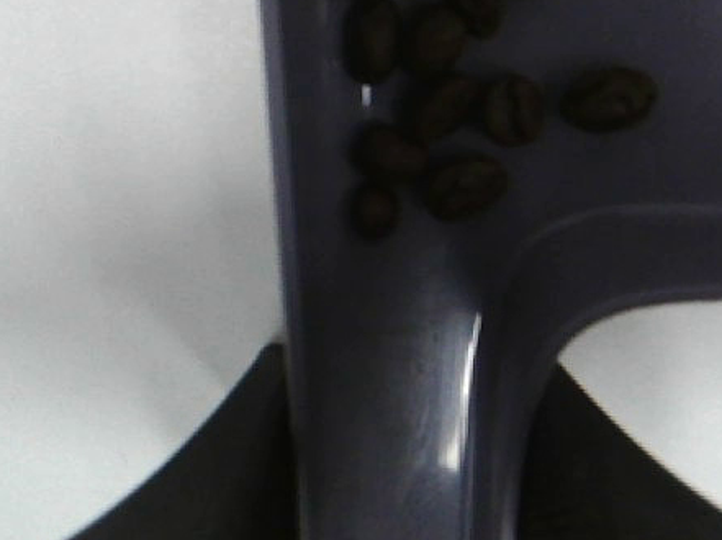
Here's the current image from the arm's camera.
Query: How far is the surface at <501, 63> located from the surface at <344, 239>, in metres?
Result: 0.037 metres
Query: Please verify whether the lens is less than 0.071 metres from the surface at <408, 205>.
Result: no
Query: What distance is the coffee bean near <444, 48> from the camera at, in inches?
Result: 4.5 inches
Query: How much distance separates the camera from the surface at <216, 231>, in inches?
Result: 5.5 inches
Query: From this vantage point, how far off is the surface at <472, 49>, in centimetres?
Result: 11.7 centimetres
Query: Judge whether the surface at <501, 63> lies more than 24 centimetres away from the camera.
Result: no
